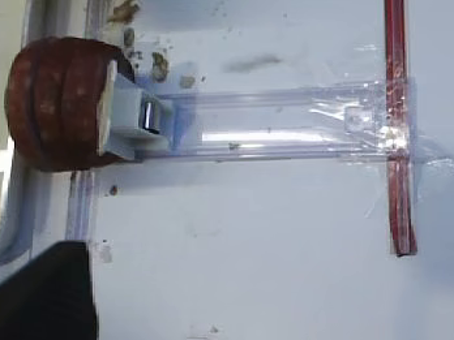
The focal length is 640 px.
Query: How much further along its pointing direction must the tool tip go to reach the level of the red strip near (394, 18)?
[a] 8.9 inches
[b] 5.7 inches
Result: a
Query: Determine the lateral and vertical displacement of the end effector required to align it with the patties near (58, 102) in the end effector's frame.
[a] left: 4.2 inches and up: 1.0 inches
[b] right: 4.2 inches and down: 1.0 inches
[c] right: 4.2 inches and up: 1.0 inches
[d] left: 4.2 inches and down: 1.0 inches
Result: d
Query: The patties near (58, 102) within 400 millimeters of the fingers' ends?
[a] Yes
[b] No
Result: a
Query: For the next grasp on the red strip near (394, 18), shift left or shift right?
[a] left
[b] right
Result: b
